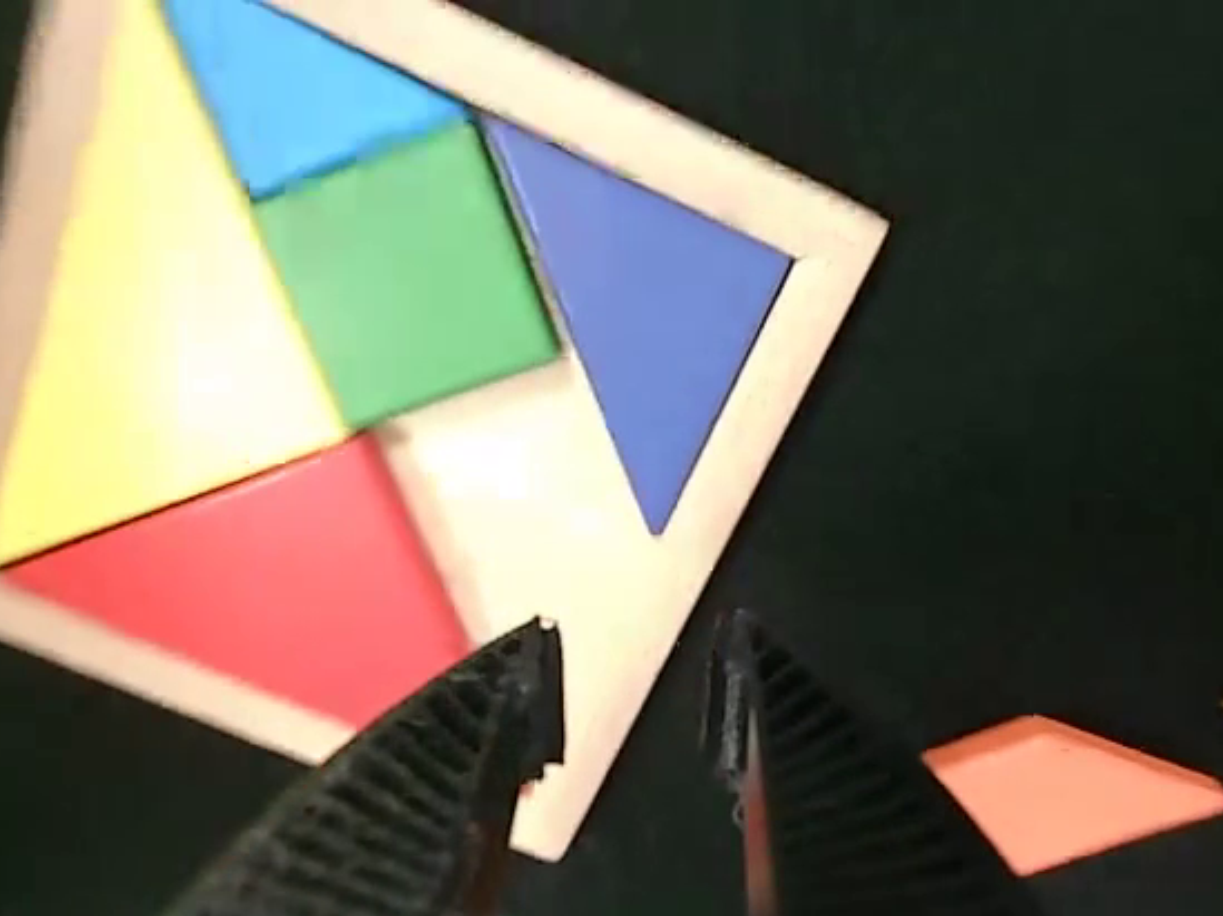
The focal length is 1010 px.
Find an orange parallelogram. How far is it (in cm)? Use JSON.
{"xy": [1077, 790], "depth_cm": 17.3}
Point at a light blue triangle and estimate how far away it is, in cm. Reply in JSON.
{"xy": [297, 92], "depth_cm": 15.0}
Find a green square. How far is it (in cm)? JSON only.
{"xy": [408, 277], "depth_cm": 15.7}
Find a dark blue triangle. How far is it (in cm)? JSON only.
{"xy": [642, 293], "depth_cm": 15.6}
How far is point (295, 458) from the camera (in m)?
0.166
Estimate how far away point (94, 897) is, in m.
0.196
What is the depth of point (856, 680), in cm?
18.1
